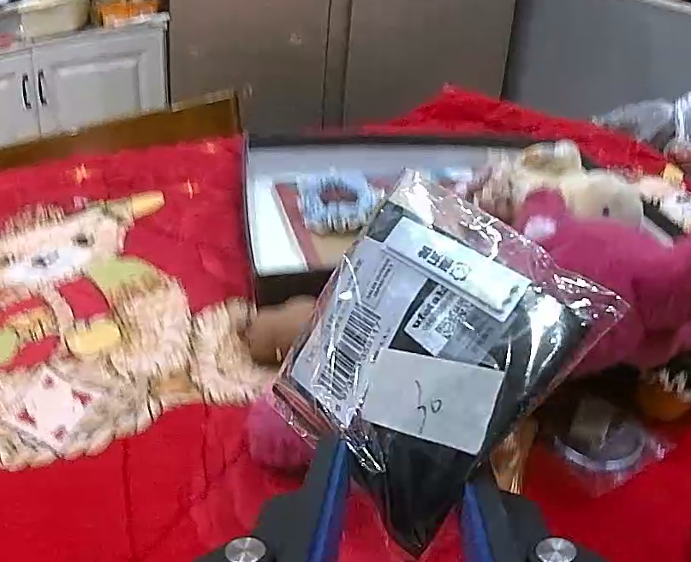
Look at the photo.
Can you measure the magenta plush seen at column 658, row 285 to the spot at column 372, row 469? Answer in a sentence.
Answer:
The distance is about 125mm.
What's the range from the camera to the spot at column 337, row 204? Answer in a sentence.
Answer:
It's roughly 368mm from the lens.
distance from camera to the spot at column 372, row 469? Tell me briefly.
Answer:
About 115mm from the camera.
